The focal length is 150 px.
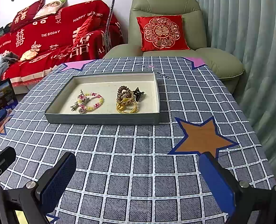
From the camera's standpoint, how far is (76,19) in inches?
54.67

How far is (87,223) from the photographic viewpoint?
165 millimetres

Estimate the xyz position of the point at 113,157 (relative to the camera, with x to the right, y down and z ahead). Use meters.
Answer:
(-0.047, 0.087, 0.265)

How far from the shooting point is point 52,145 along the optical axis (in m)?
0.286

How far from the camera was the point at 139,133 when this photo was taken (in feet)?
1.011

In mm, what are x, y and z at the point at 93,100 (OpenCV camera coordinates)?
(-127, -33, 406)

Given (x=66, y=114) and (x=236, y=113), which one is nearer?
(x=66, y=114)

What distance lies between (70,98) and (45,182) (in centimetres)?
40.7

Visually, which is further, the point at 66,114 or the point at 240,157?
the point at 66,114

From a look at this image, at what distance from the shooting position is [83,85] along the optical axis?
48.1cm

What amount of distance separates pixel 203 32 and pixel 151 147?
55.12 inches

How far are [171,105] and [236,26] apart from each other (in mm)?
1041

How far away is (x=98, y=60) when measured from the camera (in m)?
0.693

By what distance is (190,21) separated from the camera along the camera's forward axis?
1.140 m

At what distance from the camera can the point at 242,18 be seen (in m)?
0.672

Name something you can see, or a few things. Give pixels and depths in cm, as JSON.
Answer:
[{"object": "dark clip", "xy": [138, 92], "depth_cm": 39.5}]

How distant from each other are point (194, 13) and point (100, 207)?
1615 mm

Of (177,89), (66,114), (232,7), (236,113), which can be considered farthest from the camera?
(232,7)
